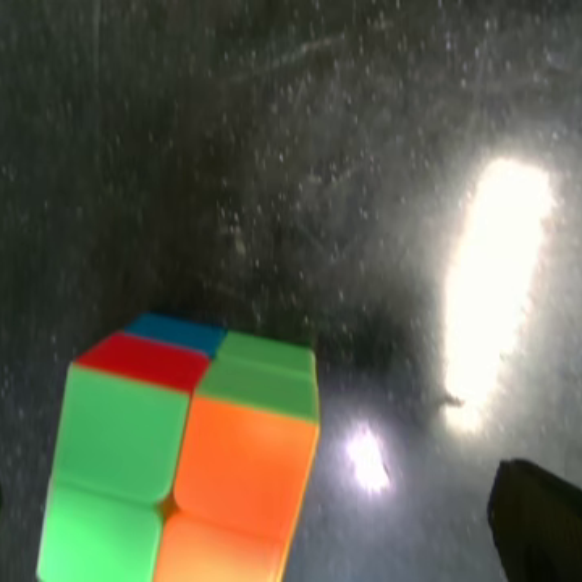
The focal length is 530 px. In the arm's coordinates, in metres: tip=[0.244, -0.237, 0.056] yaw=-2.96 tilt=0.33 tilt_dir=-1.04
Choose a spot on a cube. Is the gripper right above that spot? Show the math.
Cube: pixel (186, 458)
Spot straight below the gripper: (257, 441)
Error right in the picture ≈ -0.014 m
Error up in the picture ≈ -0.005 m
Picture right, in the arm's axes = (cos(yaw), sin(yaw)) = (cos(-2.96), sin(-2.96)) = (-0.984, -0.181)
Picture up, in the arm's axes = (-sin(yaw), cos(yaw)) = (0.181, -0.984)
Move = error right · picture right + error up · picture up = -0.014 · (-0.984, -0.181) + (-0.005) · (0.181, -0.984) = (0.013, 0.007) m
Goal = tip + move = (0.244, -0.237) + (0.013, 0.007) = (0.257, -0.230) m
Length of the move = √(0.013² + 0.007²) = 0.015 m
Lined up (within 0.02 m)? 0.015 < 0.02, so yes
